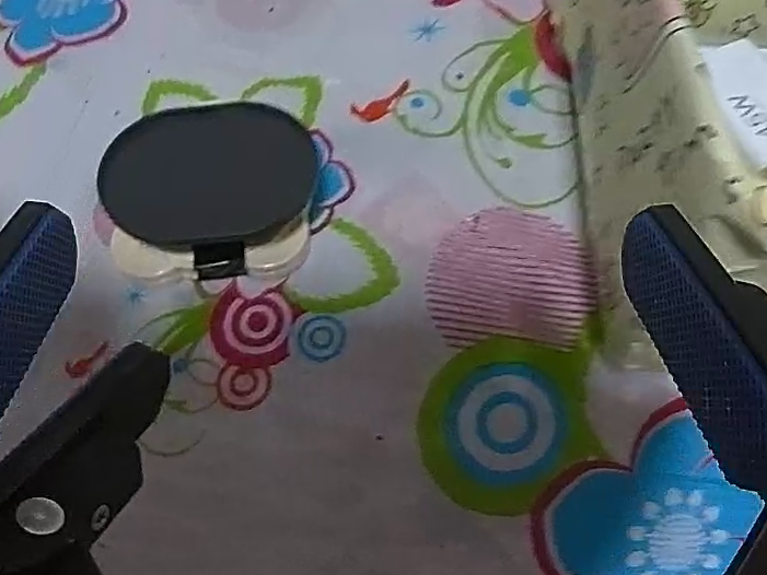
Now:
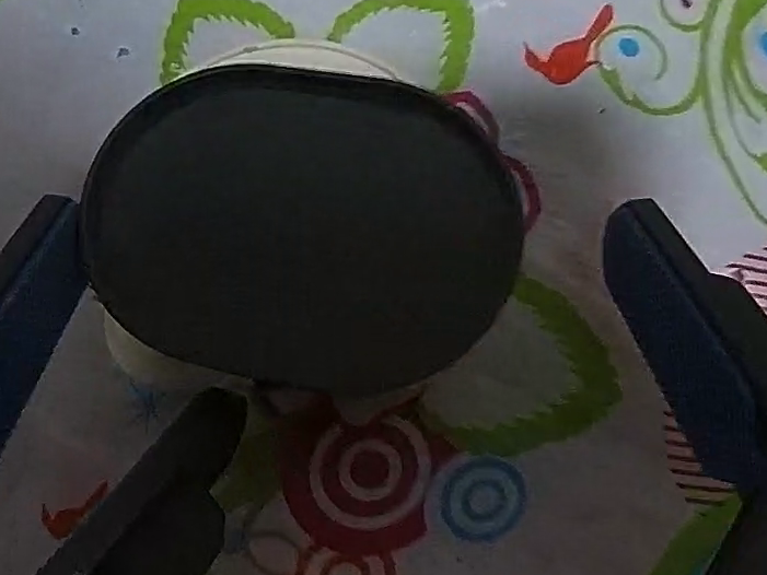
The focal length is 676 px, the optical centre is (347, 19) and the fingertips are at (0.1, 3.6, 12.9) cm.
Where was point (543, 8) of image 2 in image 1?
[365, 83]
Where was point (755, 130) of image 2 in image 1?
[497, 145]
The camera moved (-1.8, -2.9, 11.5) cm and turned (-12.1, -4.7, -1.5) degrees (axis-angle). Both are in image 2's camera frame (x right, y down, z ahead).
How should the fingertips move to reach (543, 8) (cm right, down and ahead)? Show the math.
Same point in image 1: (365, 83)
Lens distortion: small
Without the rotation = (365, 83) rotated by (12.1, 4.7, 1.5) degrees = (421, -59)
Disparity in x = 421 - 543 = -122 px
Pixels from centre = 421 - 347 = 74 px
Depth = (focal length × move right - pixels from centre × move ahead) / disparity = (676 × (-1.8) - 74 × 11.5) / (-122) = (-1216.8 - 851) / (-122) = -2067.8 / (-122) = 16.9 cm
Right of the camera ≈ 5.1 cm
Down from the camera ≈ -0.3 cm
Offset = (right, down, depth) - fingertips = (5.1, -0.3, 16.9) - (0.1, 3.6, 12.9) = (5.0, -3.9, 4.0) cm
Between the fingers? no
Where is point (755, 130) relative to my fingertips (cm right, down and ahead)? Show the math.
Same point in image 1: (497, 145)
Lens distortion: too large to triangulate
Depth by eye ≈ 13.5 cm
Right of the camera ≈ 9.5 cm
Down from the camera ≈ 2.6 cm
Offset = (right, down, depth) - fingertips = (9.5, 2.6, 13.5) - (0.1, 3.6, 12.9) = (9.4, -1.0, 0.6) cm
Between the fingers? no
